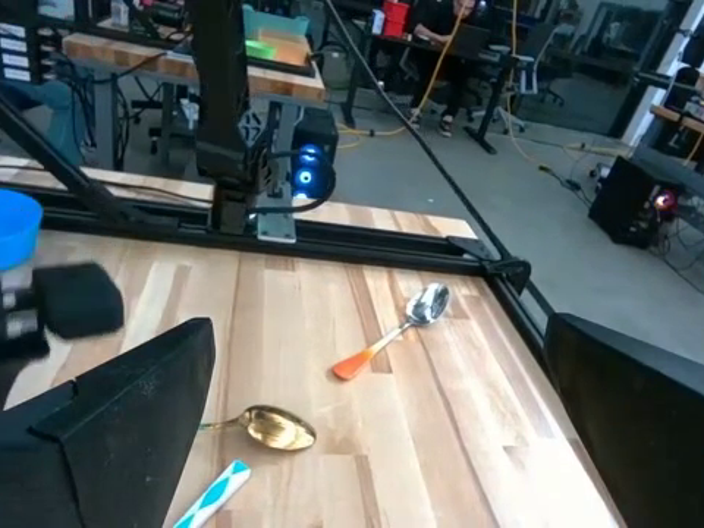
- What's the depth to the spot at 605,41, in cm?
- I'd say 495.0 cm.
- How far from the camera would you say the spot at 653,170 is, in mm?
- Approximately 3294 mm.
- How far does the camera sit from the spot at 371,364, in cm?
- 49.8 cm, roughly.
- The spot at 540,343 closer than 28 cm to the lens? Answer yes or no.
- no
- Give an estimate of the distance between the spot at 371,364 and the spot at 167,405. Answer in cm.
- roughly 42.5 cm
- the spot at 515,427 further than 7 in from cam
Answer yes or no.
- yes
